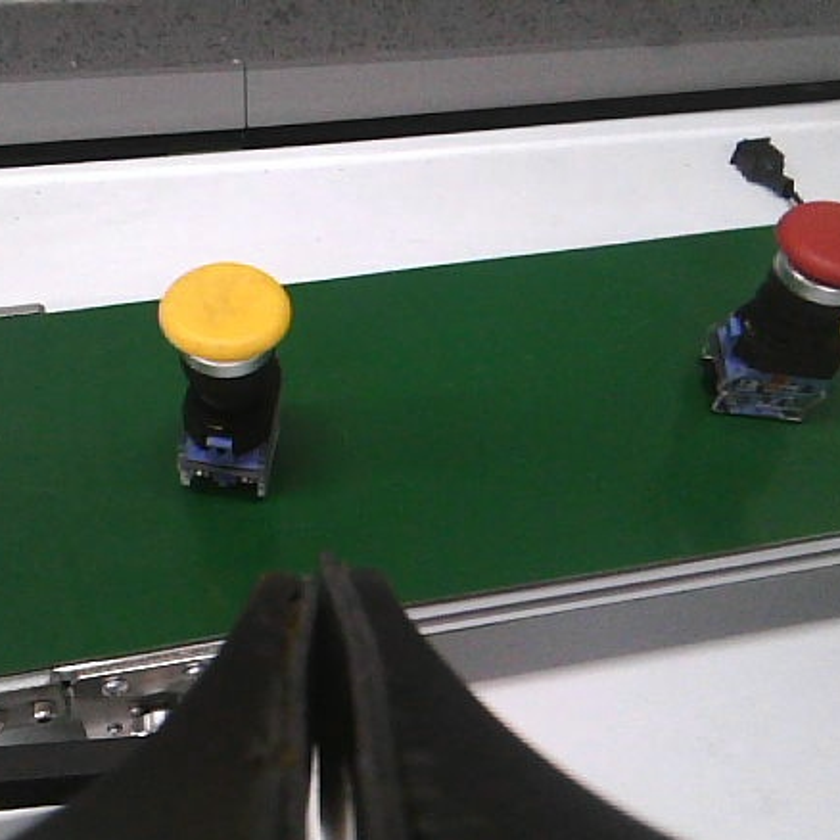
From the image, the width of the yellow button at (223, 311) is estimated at 4 centimetres.
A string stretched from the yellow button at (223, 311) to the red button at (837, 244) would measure 19 centimetres.
